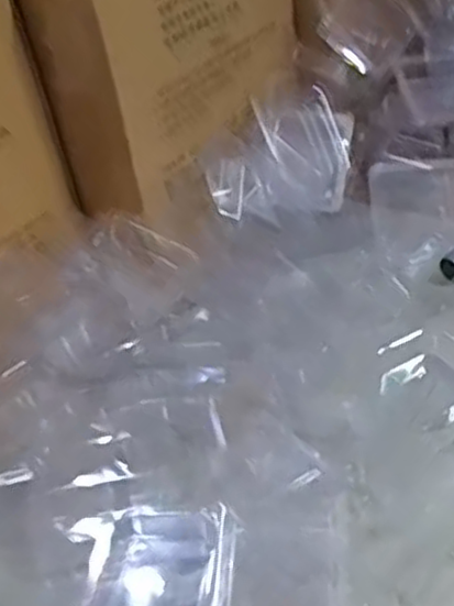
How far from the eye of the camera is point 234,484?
0.486 meters

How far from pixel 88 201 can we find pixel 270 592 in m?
0.396

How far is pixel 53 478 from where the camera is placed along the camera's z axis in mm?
529

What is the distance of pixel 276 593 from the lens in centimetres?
42.7

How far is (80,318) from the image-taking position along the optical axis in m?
0.629

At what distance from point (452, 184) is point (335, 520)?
0.371 metres

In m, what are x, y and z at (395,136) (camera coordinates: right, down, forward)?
(0.160, -0.155, 0.762)

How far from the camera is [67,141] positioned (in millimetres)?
686

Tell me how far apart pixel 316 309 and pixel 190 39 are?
25.6 centimetres

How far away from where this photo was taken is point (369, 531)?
17.85 inches

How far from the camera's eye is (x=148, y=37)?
66.3 centimetres

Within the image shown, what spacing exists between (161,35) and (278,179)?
0.150 m

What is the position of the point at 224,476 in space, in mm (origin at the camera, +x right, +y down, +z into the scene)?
(-1, 109, 496)

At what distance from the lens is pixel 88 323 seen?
2.074 feet

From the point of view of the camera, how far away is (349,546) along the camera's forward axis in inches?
17.58

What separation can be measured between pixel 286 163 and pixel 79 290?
0.725 ft

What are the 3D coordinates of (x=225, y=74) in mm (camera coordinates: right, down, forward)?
(1, -205, 753)
